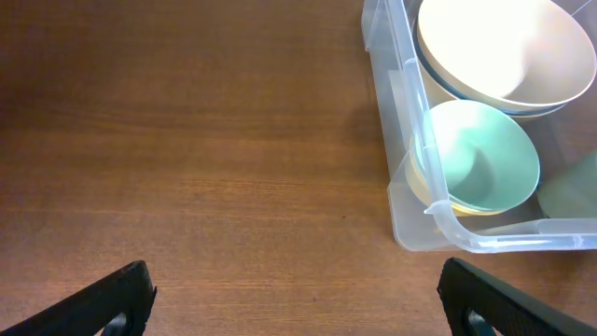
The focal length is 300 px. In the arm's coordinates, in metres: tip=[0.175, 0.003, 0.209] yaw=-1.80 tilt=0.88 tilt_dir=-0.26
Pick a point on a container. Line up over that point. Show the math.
Container: pixel (539, 232)
Going straight down, the gripper lands at: (286, 296)
Offset right in the picture ≈ 0.169 m
Offset up in the picture ≈ 0.037 m
Picture right, in the arm's axes = (cos(yaw), sin(yaw)) = (cos(-1.80), sin(-1.80)) = (-0.227, -0.974)
Picture up, in the arm's axes = (-sin(yaw), cos(yaw)) = (0.974, -0.227)
Move = offset right · picture right + offset up · picture up = 0.169 · (-0.227, -0.974) + 0.037 · (0.974, -0.227) = (-0.002, -0.173) m
New position = tip + move = (0.175, 0.003) + (-0.002, -0.173) = (0.173, -0.170) m
Distance to move = √((-0.002)² + (-0.173)²) = 0.173 m
Already lined up (within 0.02 m)? 0.173 ≥ 0.02, so no
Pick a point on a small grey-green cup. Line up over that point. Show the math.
Small grey-green cup: pixel (566, 194)
Going straight down, the gripper lands at: (286, 296)
Offset right in the picture ≈ 0.286 m
Offset up in the picture ≈ 0.099 m
Picture right, in the arm's axes = (cos(yaw), sin(yaw)) = (cos(-1.80), sin(-1.80)) = (-0.227, -0.974)
Picture up, in the arm's axes = (-sin(yaw), cos(yaw)) = (0.974, -0.227)
Move = offset right · picture right + offset up · picture up = 0.286 · (-0.227, -0.974) + 0.099 · (0.974, -0.227) = (0.032, -0.301) m
New position = tip + move = (0.175, 0.003) + (0.032, -0.301) = (0.207, -0.298) m
Distance to move = √(0.032² + (-0.301)²) = 0.303 m
Already lined up (within 0.02 m)? 0.303 ≥ 0.02, so no
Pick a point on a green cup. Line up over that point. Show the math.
Green cup: pixel (486, 148)
Going straight down, the gripper lands at: (286, 296)
Offset right in the picture ≈ 0.216 m
Offset up in the picture ≈ 0.151 m
Picture right, in the arm's axes = (cos(yaw), sin(yaw)) = (cos(-1.80), sin(-1.80)) = (-0.227, -0.974)
Picture up, in the arm's axes = (-sin(yaw), cos(yaw)) = (0.974, -0.227)
Move = offset right · picture right + offset up · picture up = 0.216 · (-0.227, -0.974) + 0.151 · (0.974, -0.227) = (0.098, -0.245) m
New position = tip + move = (0.175, 0.003) + (0.098, -0.245) = (0.273, -0.242) m
Distance to move = √(0.098² + (-0.245)²) = 0.264 m
Already lined up (within 0.02 m)? 0.264 ≥ 0.02, so no
